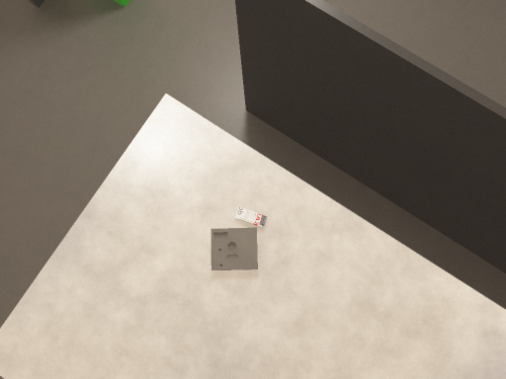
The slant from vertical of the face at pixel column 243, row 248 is 90 degrees.
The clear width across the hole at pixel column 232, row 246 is 0.018 metres.
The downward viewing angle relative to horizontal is 83 degrees.
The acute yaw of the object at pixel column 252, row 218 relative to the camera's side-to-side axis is 18 degrees.
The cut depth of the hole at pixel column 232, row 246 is 0.008 metres.
